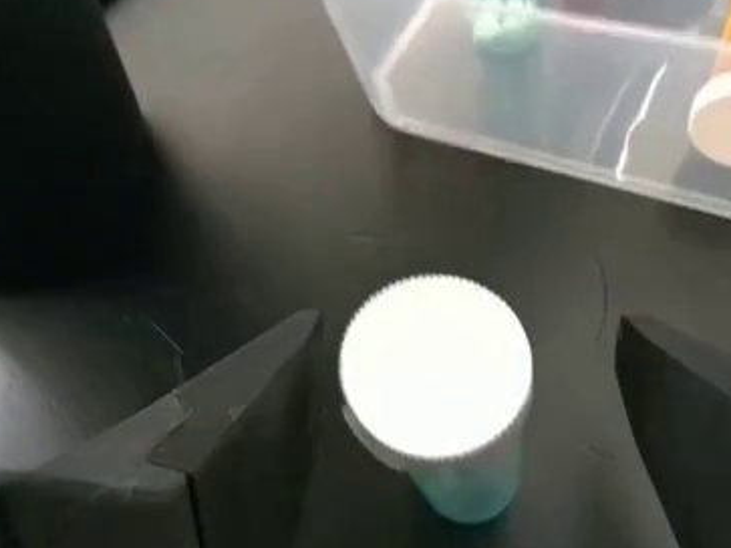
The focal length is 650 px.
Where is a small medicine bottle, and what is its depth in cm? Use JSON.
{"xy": [435, 375], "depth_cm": 9.0}
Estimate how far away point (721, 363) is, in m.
0.084
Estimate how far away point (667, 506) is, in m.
0.090
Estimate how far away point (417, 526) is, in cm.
13.5
